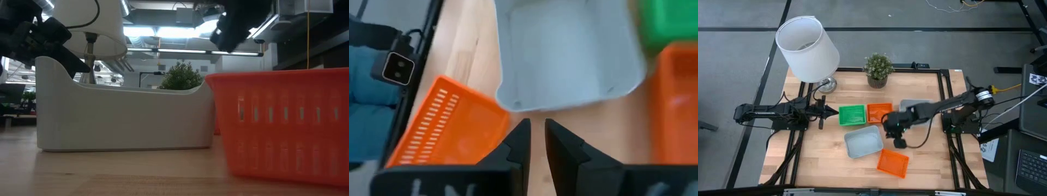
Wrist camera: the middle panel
Identify whether the grey basket near (568,49) is left or right of the gripper in the image.
(A) right
(B) left
A
What vertical correction in the tool frame aligns the tool tip with the grey basket near (568,49)?
(A) down 34 mm
(B) up 34 mm
B
Along the approach direction, how far is the grey basket near (568,49) past the fingertips?
(A) 78 mm
(B) 159 mm
B
